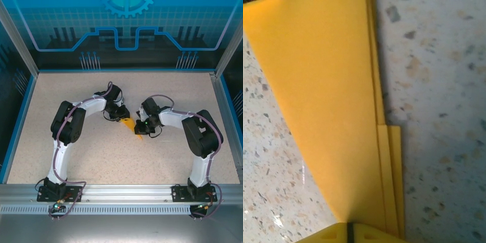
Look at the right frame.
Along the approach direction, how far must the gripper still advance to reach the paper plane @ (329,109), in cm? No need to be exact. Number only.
1
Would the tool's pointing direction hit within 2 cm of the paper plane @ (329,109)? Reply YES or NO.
NO
